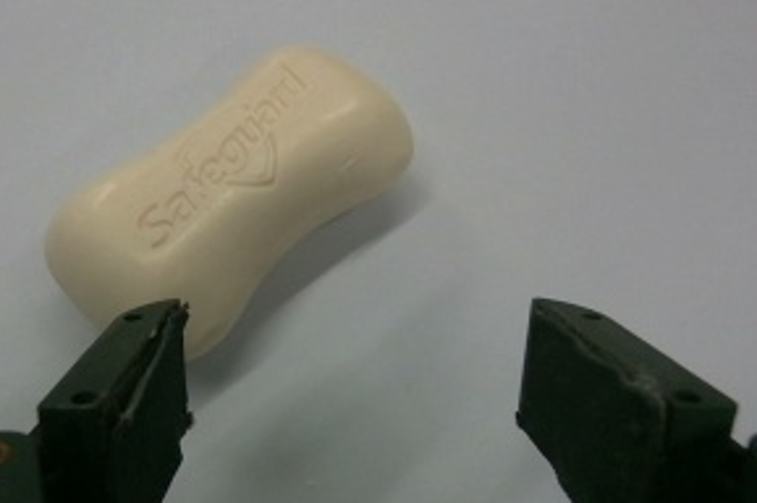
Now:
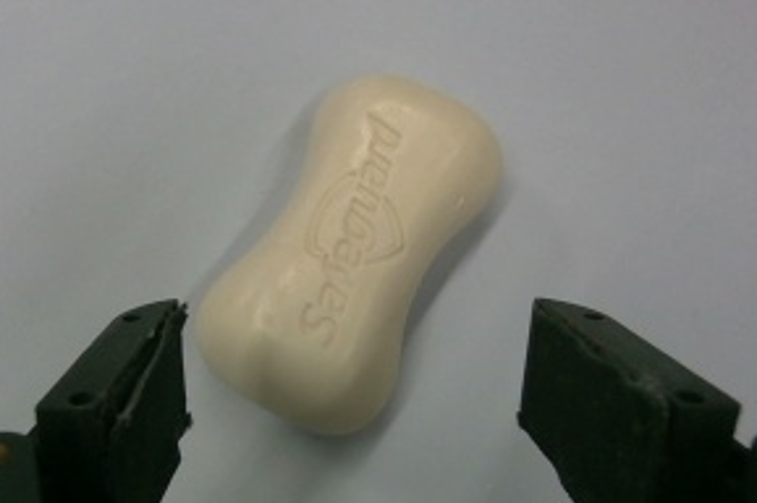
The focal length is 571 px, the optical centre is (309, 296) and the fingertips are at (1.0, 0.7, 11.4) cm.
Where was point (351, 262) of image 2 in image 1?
[213, 179]
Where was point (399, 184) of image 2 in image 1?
[287, 124]
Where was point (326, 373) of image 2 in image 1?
[145, 271]
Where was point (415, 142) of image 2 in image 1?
[316, 93]
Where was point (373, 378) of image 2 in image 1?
[200, 292]
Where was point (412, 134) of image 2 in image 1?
[316, 87]
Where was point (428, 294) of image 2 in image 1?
[307, 275]
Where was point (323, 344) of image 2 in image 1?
[153, 244]
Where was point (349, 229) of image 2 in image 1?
[224, 151]
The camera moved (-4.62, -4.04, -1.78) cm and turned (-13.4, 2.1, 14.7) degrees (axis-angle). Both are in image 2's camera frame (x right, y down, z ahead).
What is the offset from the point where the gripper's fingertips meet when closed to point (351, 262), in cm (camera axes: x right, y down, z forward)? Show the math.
Match in image 1: (213, 179)
Lens distortion: small
With the camera's turn undone = (213, 179) rotated by (13.4, -2.1, -14.7) degrees = (137, 65)
Shift in x = 137 - 351 = -214 px
Pixels from centre = 137 - 309 = -172 px
Depth = (focal length * move right - pixels from centre * move ahead) / shift = (571 * (-4.62) - (-172) * (-1.78)) / (-214) = (-2638.02 - 306.16) / (-214) = -2944.18 / (-214) = 13.8 cm
Right of the camera = (x - centre x) * depth / focal length = (351 - 309) * 13.8 / 571 = 1.0 cm
Down from the camera = (y - centre y) * depth / focal length = (262 - 296) * 13.8 / 571 = -0.8 cm
From the fingertips = (right, down, depth) - fingertips = (1.0, -0.8, 13.8) - (1.0, 0.7, 11.4) = (0.0, -1.5, 2.4) cm
Between the fingers? no
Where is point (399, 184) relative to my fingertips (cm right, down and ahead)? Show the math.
Match in image 1: (287, 124)
Lens distortion: small
With the camera's turn undone = (287, 124) rotated by (13.4, -2.1, -14.7) degrees = (197, -19)
Shift in y = -19 - 184 = -203 px
Pixels from centre = -19 - 296 = -315 px
Depth = (focal length * move down - pixels from centre * move ahead) / shift = (571 * (-4.04) - (-315) * (-1.78)) / (-203) = (-2306.84 - 560.7) / (-203) = -2867.54 / (-203) = 14.1 cm
Right of the camera = (x - centre x) * depth / focal length = (399 - 309) * 14.1 / 571 = 2.2 cm
Down from the camera = (y - centre y) * depth / focal length = (184 - 296) * 14.1 / 571 = -2.8 cm
From the fingertips = (right, down, depth) - fingertips = (2.2, -2.8, 14.1) - (1.0, 0.7, 11.4) = (1.2, -3.5, 2.7) cm
Between the fingers? no
